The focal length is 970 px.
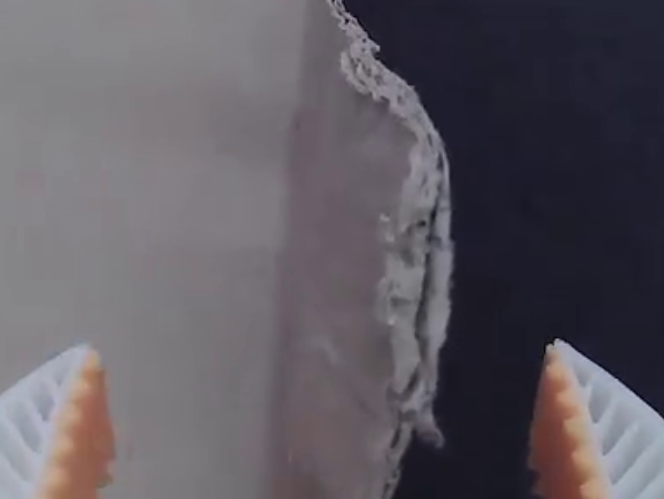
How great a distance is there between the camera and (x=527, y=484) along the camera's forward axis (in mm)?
245

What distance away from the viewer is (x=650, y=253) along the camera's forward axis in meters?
0.253

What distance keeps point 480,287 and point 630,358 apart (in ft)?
0.155

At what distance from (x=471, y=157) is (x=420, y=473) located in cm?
9.2

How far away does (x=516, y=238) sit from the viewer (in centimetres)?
26.6

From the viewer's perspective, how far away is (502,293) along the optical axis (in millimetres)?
262

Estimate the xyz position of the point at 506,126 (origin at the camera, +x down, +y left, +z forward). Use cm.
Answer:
(-3.6, -5.1, 27.7)

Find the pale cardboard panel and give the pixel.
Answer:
[37, 164]

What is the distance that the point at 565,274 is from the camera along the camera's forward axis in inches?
10.20

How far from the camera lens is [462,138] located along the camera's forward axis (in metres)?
0.280

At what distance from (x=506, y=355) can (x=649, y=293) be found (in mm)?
43

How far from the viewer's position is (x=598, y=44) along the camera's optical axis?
277 millimetres

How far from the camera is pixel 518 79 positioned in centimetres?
28.1

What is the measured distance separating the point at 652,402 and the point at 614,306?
0.029m

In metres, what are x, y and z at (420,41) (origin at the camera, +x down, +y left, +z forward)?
(-0.065, -0.028, 0.294)
